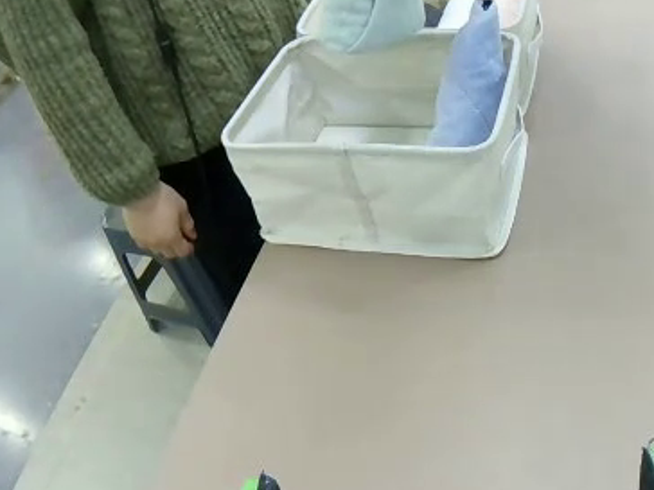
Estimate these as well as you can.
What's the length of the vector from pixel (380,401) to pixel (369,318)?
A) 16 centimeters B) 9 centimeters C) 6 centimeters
B) 9 centimeters
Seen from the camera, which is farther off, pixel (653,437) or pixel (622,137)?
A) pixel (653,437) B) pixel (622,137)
B) pixel (622,137)
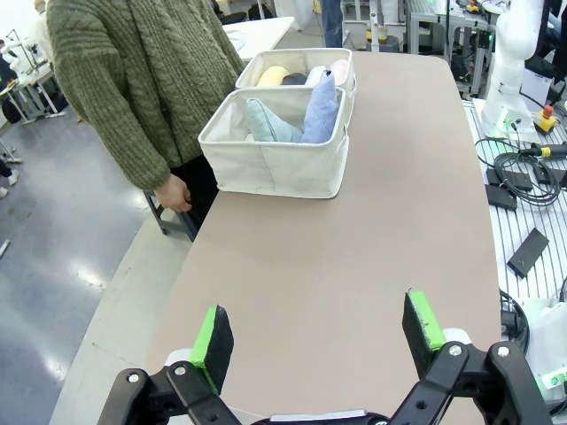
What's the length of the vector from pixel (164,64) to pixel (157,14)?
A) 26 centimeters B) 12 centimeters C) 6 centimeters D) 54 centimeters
B) 12 centimeters
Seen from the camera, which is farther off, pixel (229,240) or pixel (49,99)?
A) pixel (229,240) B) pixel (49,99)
B) pixel (49,99)
